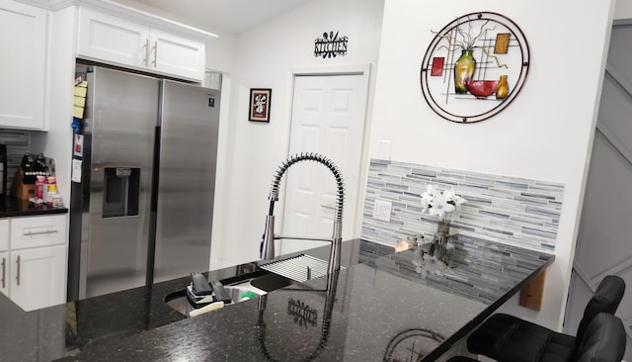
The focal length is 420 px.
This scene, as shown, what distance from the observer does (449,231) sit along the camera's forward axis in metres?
2.20

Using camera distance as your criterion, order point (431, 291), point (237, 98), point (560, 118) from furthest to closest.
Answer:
point (237, 98)
point (560, 118)
point (431, 291)

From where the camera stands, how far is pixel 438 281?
138 cm

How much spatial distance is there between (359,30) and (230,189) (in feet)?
6.44

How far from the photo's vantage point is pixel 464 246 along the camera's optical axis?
6.56 ft

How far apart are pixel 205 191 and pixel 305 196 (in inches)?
33.8

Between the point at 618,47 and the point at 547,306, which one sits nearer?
the point at 547,306

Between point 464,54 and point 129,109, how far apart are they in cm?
206

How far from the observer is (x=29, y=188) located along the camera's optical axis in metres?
2.80

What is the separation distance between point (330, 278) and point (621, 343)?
78cm

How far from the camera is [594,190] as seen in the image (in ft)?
9.11

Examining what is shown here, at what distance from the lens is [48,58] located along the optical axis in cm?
278

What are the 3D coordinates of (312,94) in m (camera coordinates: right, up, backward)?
(-0.03, 0.74, -3.65)

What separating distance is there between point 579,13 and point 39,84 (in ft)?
10.1

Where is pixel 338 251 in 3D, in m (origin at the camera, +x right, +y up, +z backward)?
(0.08, -0.24, -1.47)

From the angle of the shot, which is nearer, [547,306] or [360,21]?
[547,306]

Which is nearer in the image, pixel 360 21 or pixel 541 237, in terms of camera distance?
pixel 541 237

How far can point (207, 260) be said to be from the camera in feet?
11.5

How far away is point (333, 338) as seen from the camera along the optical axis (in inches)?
34.8

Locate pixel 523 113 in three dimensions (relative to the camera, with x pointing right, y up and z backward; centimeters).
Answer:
(98, 32, -201)

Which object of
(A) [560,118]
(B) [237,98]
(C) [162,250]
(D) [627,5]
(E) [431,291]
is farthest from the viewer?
(B) [237,98]

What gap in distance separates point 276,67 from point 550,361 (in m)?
3.11

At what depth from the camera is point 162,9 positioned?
3.47 meters
